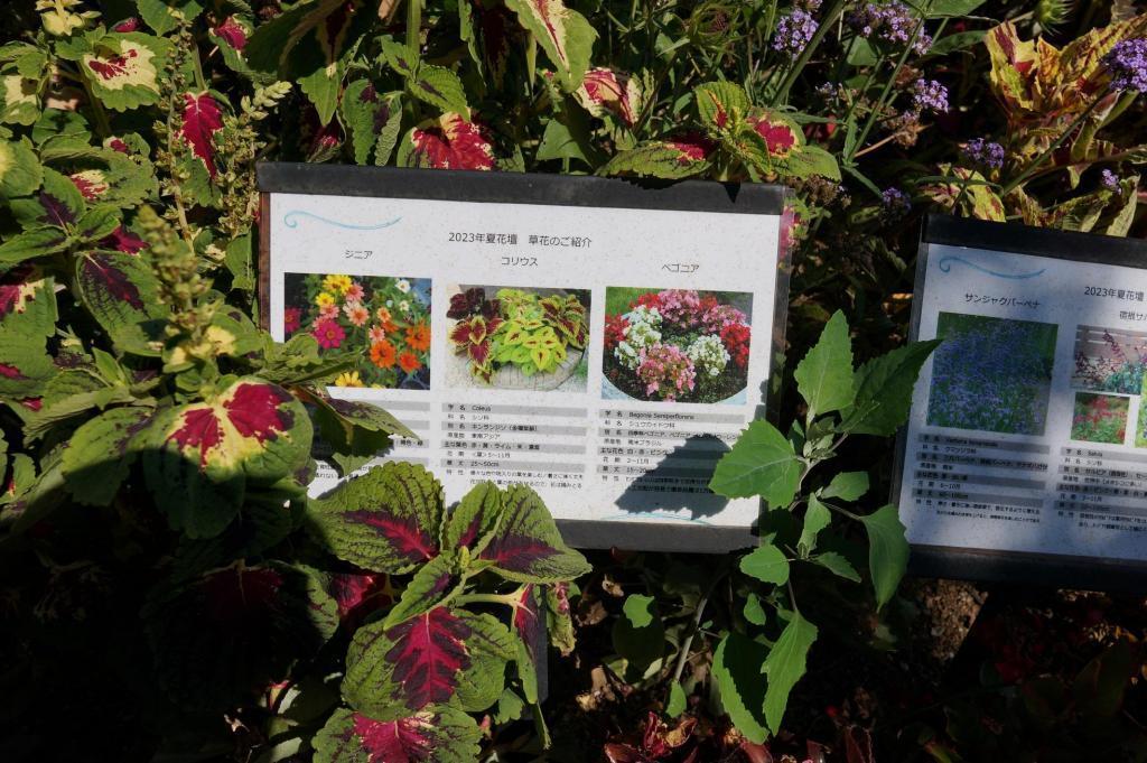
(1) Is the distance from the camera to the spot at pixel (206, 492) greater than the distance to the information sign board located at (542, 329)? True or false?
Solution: False
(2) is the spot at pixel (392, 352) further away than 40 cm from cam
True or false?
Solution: True
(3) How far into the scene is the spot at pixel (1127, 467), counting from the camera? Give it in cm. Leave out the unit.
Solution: 79.9
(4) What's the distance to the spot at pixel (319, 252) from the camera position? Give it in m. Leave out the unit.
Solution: 0.769
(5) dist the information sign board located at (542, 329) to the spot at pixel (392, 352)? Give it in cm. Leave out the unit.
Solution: 8.9
